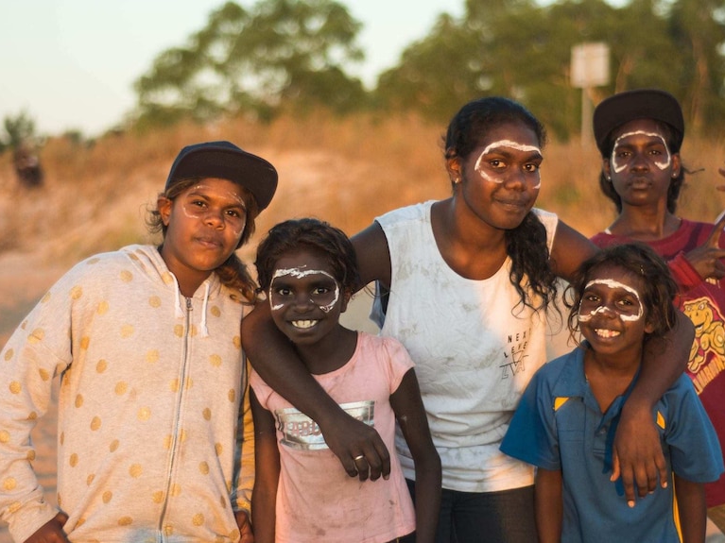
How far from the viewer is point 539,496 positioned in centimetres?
258

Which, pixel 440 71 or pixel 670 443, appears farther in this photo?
pixel 440 71

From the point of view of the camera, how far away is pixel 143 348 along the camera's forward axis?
241 cm

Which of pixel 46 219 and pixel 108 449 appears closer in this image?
pixel 108 449

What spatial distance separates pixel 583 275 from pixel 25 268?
15201 millimetres

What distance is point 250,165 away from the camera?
8.54 feet

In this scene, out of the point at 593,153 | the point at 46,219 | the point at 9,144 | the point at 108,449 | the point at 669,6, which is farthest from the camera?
the point at 669,6

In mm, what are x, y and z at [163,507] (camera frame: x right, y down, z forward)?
(-550, 652, 2351)

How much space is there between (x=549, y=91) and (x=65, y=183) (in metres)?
13.8

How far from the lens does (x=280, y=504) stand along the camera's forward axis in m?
2.50

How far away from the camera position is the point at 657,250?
10.1ft

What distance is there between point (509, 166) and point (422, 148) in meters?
12.7

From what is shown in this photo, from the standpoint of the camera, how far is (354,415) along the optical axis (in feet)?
8.11

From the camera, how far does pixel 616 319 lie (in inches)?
101

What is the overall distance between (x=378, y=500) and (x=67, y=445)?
2.93 ft

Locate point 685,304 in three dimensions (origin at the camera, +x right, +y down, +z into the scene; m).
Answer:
(1.13, 0.12, 2.96)

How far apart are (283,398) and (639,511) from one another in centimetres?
109

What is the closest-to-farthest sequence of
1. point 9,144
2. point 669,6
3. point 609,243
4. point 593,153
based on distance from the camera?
1. point 609,243
2. point 593,153
3. point 9,144
4. point 669,6

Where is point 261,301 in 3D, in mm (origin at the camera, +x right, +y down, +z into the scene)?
(-319, 95, 2686)

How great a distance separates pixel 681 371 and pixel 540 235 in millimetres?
609

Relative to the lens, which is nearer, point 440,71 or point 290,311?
point 290,311

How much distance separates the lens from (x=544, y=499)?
2562 millimetres

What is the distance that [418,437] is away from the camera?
2.49 meters
